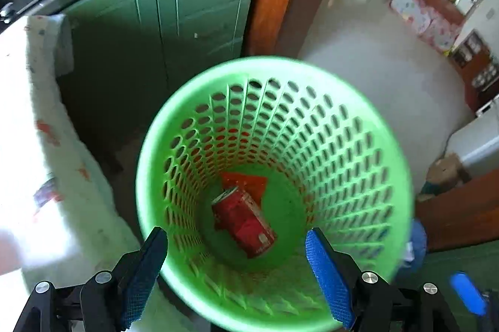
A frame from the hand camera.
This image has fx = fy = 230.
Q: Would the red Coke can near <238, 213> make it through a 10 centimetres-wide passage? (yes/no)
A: Yes
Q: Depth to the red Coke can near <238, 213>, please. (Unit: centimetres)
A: 35.2 centimetres
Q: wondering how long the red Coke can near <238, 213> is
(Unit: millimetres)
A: 117 millimetres
